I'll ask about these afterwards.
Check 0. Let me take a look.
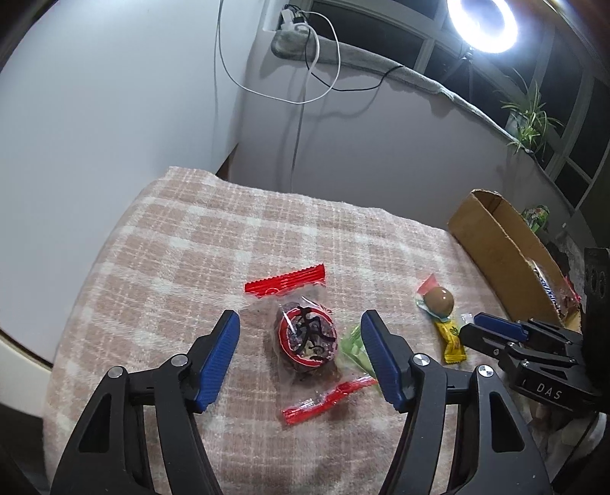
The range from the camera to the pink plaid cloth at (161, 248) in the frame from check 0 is 15.0 cm.
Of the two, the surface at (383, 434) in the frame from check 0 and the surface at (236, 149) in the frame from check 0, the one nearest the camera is the surface at (383, 434) in the frame from check 0.
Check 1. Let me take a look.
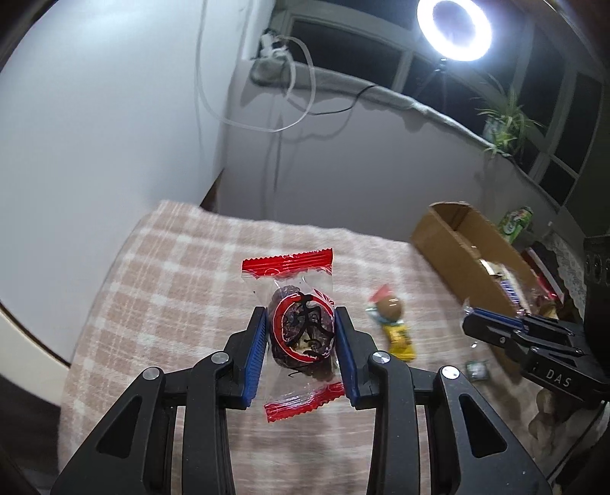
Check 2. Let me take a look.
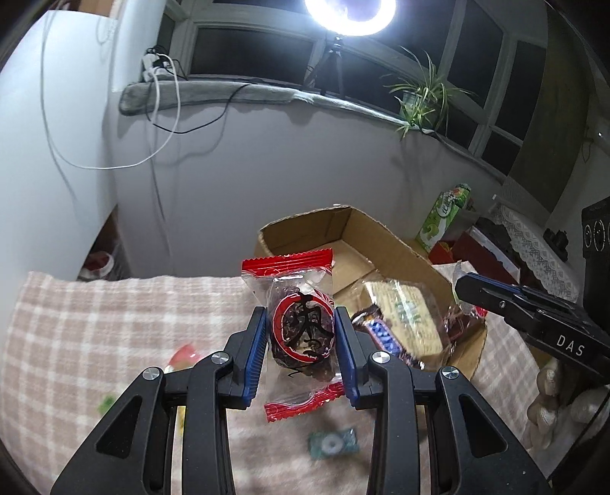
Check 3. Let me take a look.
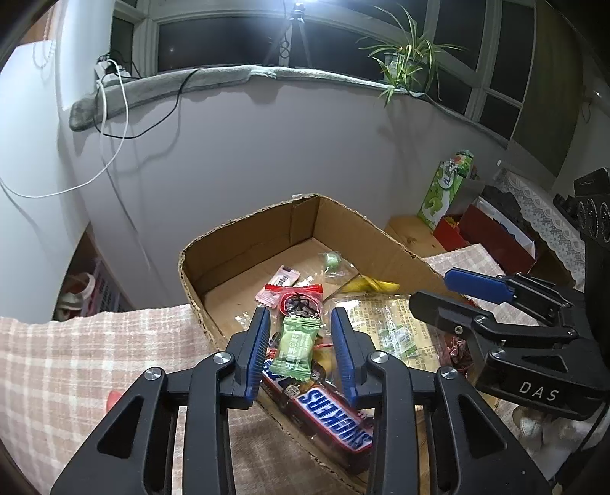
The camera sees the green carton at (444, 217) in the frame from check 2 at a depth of 77.9 cm.
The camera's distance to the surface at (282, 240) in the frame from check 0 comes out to 18.5 cm.
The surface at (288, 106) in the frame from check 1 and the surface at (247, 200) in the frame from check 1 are 31.4 cm apart.
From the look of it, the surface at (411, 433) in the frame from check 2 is 4.1 cm from the camera.
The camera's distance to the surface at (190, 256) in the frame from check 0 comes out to 15.4 cm.
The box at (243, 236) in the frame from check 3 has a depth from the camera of 21.2 cm.
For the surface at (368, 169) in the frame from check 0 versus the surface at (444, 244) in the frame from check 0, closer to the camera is the surface at (444, 244) in the frame from check 0.
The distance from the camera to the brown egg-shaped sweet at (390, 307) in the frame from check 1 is 20.6 cm.
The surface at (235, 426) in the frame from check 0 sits 9.4 cm from the camera.
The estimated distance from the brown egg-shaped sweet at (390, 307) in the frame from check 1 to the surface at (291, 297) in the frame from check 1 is 13.9 cm.
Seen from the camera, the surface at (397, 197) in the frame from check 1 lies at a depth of 69.0 cm.
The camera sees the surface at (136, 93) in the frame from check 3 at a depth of 29.8 cm.
